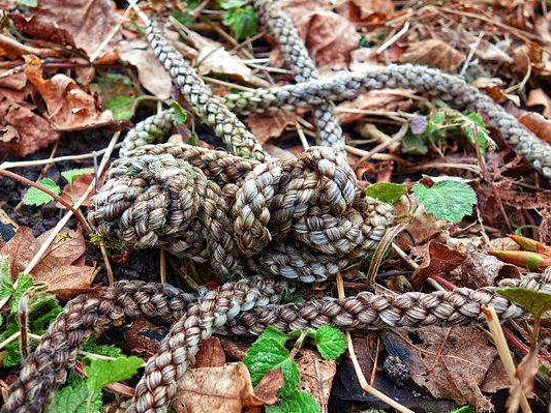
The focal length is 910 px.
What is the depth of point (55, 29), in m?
0.474
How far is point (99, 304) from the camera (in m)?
0.361
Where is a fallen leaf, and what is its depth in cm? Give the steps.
Location: (446, 360)
Opposite edges: (384, 332), (484, 379)
Apparent span = sqrt((484 - 384)^2 + (379 - 332)^2) = 110 px
Physical span ≈ 4.5 cm
Depth = focal length * physical span / apparent span = 910 * 4.5 / 110 = 37.2 cm
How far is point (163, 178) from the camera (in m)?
0.357
